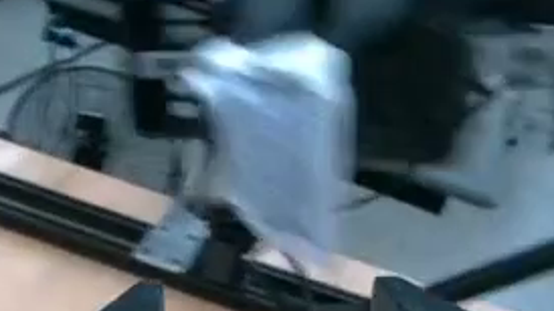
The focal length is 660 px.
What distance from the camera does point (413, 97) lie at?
19.2 cm

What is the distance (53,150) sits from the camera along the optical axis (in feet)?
6.507

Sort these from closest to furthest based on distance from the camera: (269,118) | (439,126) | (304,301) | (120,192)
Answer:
(269,118), (439,126), (304,301), (120,192)

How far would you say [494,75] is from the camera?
7.94 inches

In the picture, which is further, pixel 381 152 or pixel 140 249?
pixel 140 249

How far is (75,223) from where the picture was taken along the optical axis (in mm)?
689

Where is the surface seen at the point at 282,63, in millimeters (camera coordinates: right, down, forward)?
(1, -21, 153)

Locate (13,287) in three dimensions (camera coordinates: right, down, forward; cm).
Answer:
(-24.5, 12.3, 58.0)

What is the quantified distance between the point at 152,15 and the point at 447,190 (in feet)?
2.629

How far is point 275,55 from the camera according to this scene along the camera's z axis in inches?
6.26

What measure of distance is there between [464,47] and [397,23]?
2.0 centimetres

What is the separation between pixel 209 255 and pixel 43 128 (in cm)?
148.8

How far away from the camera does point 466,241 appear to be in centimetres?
256.0

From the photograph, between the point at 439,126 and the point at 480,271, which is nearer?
the point at 439,126

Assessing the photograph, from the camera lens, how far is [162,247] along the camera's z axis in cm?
67.5

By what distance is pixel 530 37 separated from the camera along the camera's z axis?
0.197 m

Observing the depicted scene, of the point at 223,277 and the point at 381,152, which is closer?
the point at 381,152

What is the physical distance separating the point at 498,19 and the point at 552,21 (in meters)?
0.015

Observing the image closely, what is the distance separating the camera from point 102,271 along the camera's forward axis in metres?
0.643

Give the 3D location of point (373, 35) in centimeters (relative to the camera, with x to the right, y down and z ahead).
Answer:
(2.6, -3.3, 18.7)

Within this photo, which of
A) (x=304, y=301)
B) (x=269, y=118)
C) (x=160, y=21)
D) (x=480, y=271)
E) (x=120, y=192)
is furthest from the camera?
(x=120, y=192)

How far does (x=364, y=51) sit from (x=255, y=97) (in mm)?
53

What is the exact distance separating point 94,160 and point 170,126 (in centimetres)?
177.6
